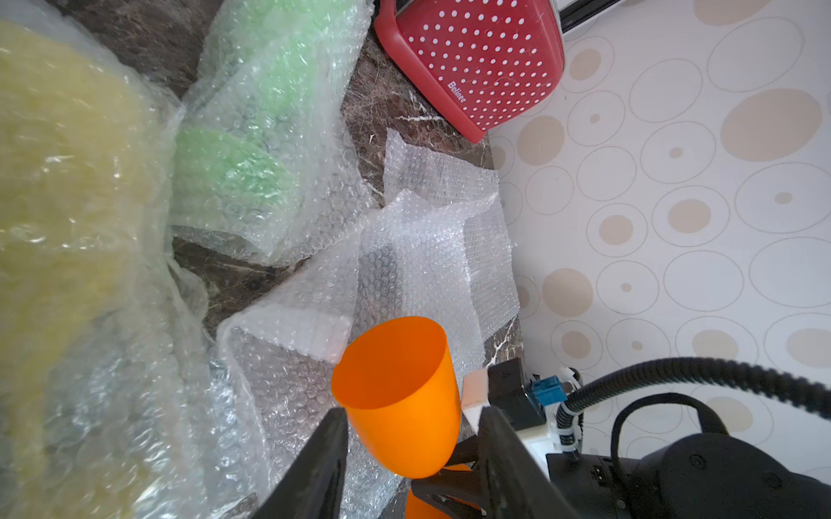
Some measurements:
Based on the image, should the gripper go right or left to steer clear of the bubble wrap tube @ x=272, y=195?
right
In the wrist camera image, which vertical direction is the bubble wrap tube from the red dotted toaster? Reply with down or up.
down
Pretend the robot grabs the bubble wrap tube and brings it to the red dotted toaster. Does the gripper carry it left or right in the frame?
right
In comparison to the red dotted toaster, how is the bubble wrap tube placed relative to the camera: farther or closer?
closer
